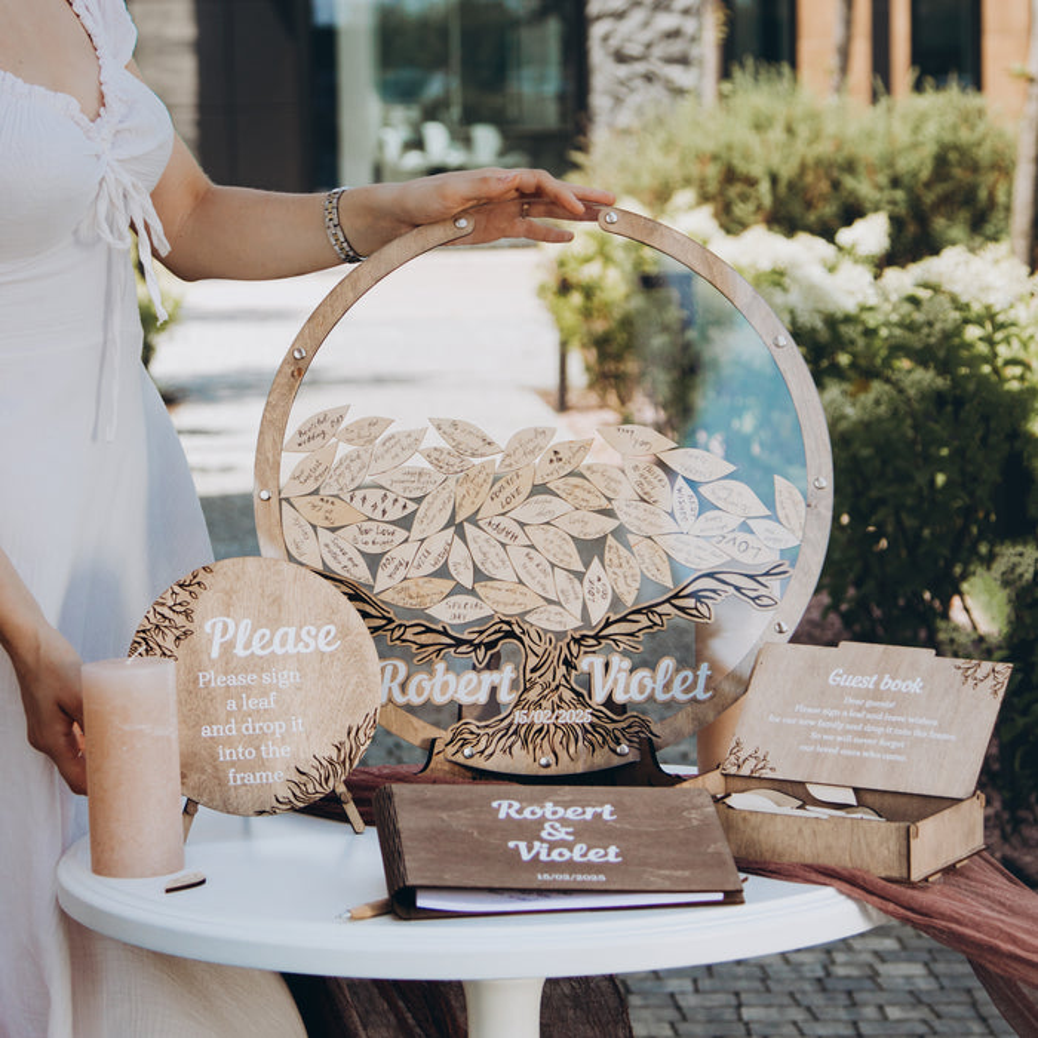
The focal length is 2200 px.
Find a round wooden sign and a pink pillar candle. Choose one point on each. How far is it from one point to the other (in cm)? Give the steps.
Round wooden sign: pixel (264, 682), depth ≈ 163.6 cm
Pink pillar candle: pixel (132, 767), depth ≈ 154.3 cm
Offset across the image ≈ 9.7 cm
Depth offset = 163.6 - 154.3 = 9.3 cm
Total distance = √(offset across the image² + depth offset²) = √(9.7² + 9.3²) = 13.4 cm
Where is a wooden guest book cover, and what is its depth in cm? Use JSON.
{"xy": [550, 848], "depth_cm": 151.2}
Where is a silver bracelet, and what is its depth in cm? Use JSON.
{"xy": [337, 229], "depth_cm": 187.7}
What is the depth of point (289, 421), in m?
1.750
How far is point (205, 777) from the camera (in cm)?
162.9
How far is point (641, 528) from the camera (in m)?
1.745
